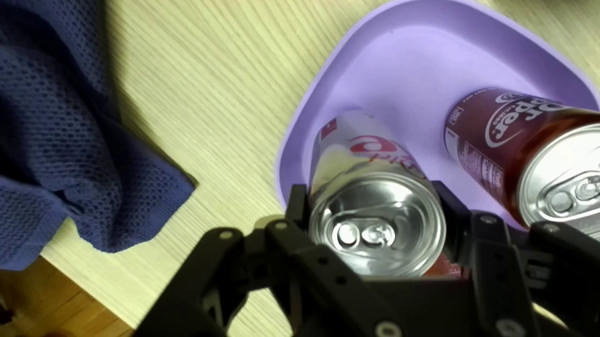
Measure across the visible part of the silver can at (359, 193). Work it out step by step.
True size ≈ 5.1 cm
Edges: (310, 193), (437, 195)
Size in the image = sqrt((437 - 310)^2 + (195 - 193)^2) = 127 px
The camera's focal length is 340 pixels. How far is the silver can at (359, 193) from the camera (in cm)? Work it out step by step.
Distance from the camera = focal length * true size / size in the image = 340 * 5.1 / 127 = 13.7 cm
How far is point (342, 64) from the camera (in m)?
0.226
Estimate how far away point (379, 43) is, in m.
0.222
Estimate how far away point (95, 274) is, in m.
0.314
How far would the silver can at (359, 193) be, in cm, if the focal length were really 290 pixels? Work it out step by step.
Distance from the camera = focal length * true size / size in the image = 290 * 5.1 / 127 = 11.6 cm
